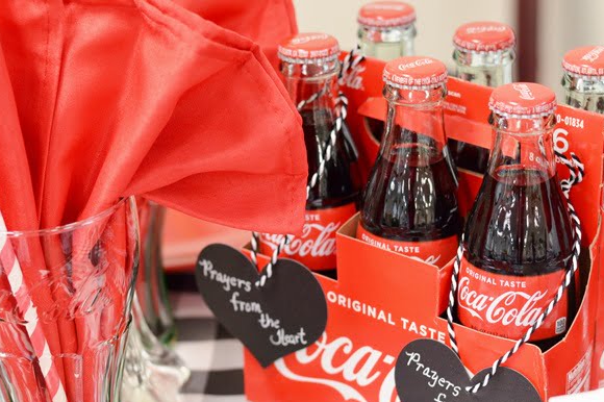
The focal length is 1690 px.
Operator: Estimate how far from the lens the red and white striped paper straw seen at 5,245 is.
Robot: approx. 73.6 cm
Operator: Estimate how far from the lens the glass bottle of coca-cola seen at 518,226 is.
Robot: approx. 77.4 cm
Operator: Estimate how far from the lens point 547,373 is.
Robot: approx. 76.2 cm
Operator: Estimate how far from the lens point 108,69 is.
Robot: approx. 75.1 cm
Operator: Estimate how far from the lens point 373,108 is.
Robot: approx. 86.4 cm
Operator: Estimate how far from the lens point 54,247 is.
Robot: approx. 74.5 cm
